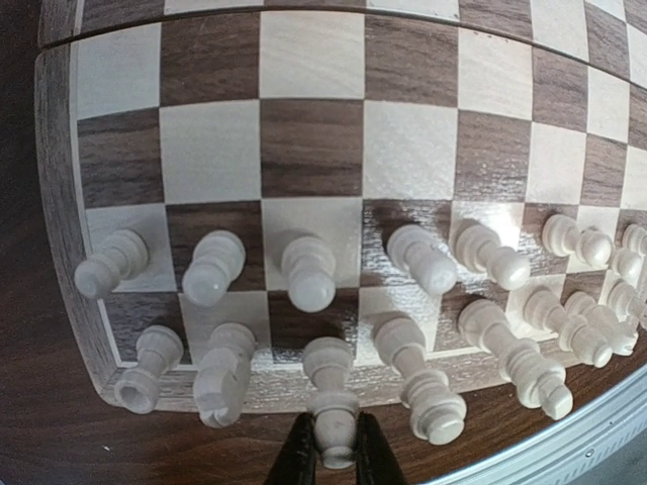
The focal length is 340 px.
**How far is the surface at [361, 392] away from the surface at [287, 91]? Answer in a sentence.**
The surface at [361, 392] and the surface at [287, 91] are 11.1 cm apart.

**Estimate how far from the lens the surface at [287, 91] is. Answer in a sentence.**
Relative to the camera, the surface at [287, 91] sits at a depth of 9.0 cm.

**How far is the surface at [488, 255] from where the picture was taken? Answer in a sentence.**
The distance from the camera to the surface at [488, 255] is 9.7 cm.

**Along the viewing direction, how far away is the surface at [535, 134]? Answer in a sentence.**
Relative to the camera, the surface at [535, 134] sits at a depth of 10.2 cm.

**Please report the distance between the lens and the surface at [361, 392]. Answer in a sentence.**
The range from the camera to the surface at [361, 392] is 12.7 cm.

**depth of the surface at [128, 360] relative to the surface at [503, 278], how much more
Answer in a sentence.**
The depth of the surface at [128, 360] exceeds that of the surface at [503, 278] by 2.2 cm.

